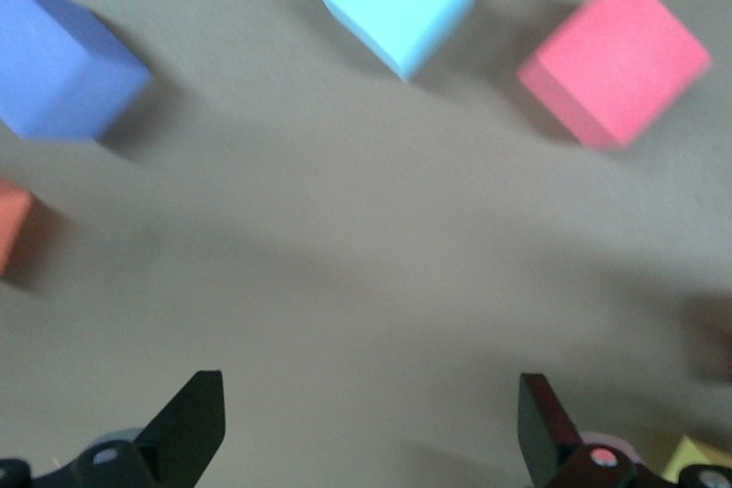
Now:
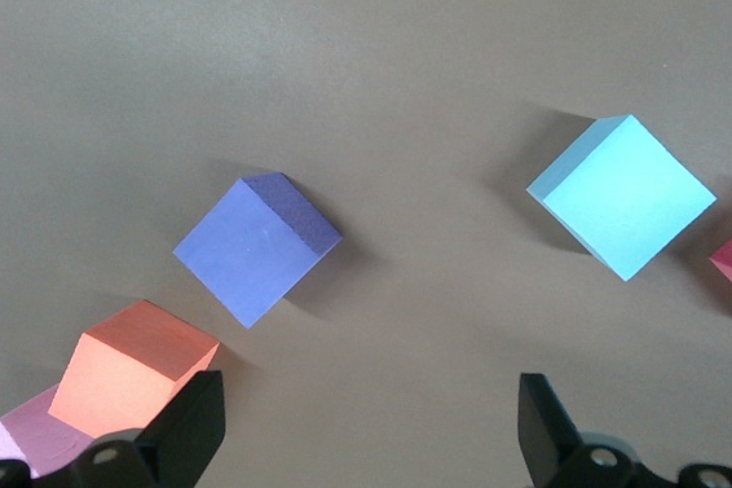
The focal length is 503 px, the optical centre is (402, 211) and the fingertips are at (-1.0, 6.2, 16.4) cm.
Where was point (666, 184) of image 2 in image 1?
out of view
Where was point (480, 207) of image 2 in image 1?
[284, 31]
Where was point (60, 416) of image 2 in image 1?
out of view
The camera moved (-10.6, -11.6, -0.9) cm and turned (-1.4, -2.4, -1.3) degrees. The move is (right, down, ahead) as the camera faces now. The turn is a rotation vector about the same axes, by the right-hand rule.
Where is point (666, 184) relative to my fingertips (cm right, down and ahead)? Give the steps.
Same point in image 1: out of view, so can't triangulate
Depth by eye ≈ 24.4 cm
Right of the camera = (x - centre x) × depth / focal length = (666 - 402) × 24.4 / 503 = 12.8 cm
Down from the camera = (y - centre y) × depth / focal length = (184 - 211) × 24.4 / 503 = -1.3 cm
From the fingertips = (right, down, depth) - fingertips = (12.8, -1.3, 24.4) - (-1.0, 6.2, 16.4) = (13.8, -7.5, 8.0) cm
Between the fingers? no
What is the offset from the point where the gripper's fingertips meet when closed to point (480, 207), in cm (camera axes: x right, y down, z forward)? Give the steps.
Same point in image 1: (284, 31)
Lens distortion: small
Without the rotation = (284, 31) rotated by (1.4, 2.4, 1.3) degrees = (309, 16)
Parallax in y = 16 - 207 = -191 px
Pixels from centre = 16 - 211 = -195 px
Depth = (focal length × move down - pixels from centre × move ahead) / parallax = (503 × (-11.6) - (-195) × (-0.9)) / (-191) = (-5834.8 - 175.5) / (-191) = -6010.3 / (-191) = 31.5 cm
Right of the camera = (x - centre x) × depth / focal length = (480 - 402) × 31.5 / 503 = 4.9 cm
Down from the camera = (y - centre y) × depth / focal length = (207 - 211) × 31.5 / 503 = -0.3 cm
From the fingertips = (right, down, depth) - fingertips = (4.9, -0.3, 31.5) - (-1.0, 6.2, 16.4) = (5.9, -6.5, 15.1) cm
Between the fingers? no
